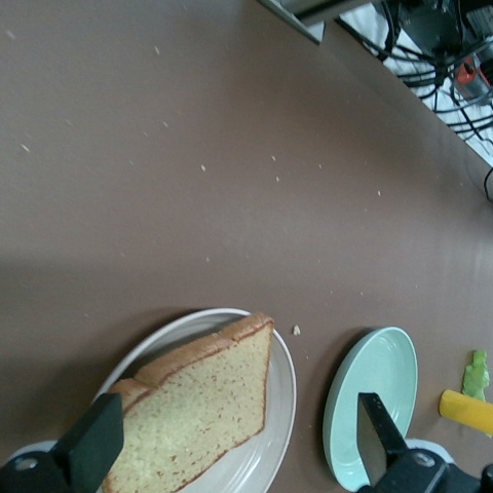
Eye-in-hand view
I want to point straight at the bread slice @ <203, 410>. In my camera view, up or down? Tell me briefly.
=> In image space, the end effector points at the bread slice @ <203, 410> after moving down.
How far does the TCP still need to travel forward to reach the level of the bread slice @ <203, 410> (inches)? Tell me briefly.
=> Looking down the gripper's axis, the fingertips are behind the bread slice @ <203, 410> by 4 inches.
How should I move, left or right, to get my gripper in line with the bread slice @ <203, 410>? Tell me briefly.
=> Relative to my fingers, the bread slice @ <203, 410> is on my left.
